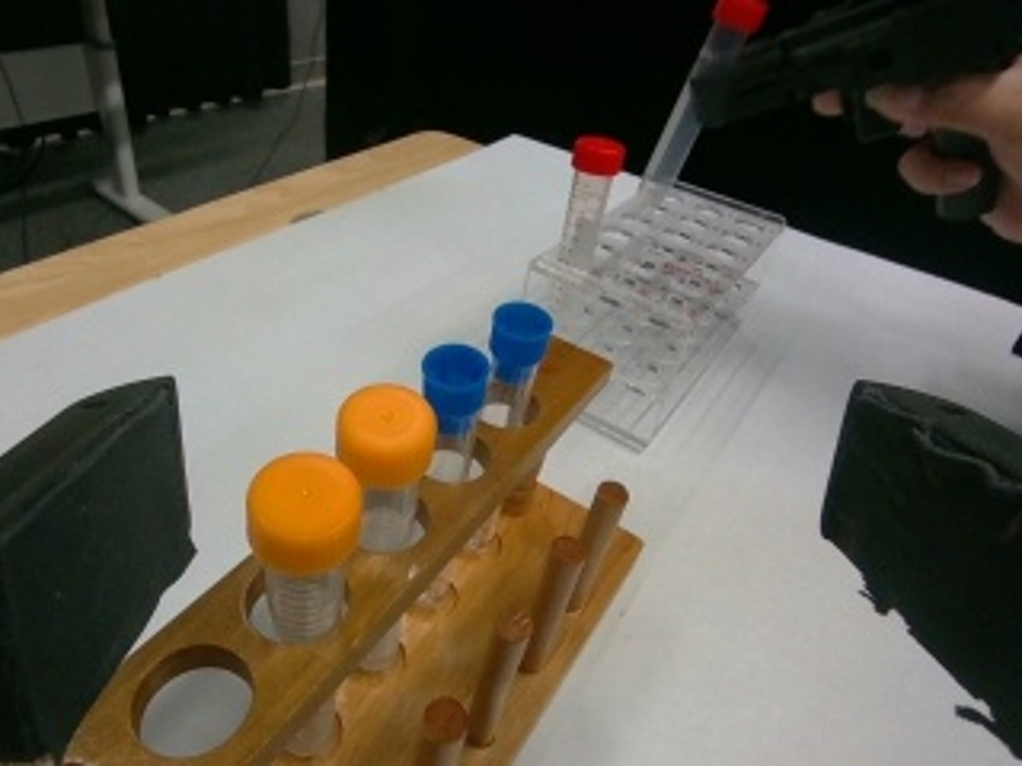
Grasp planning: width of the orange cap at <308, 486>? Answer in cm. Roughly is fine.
2
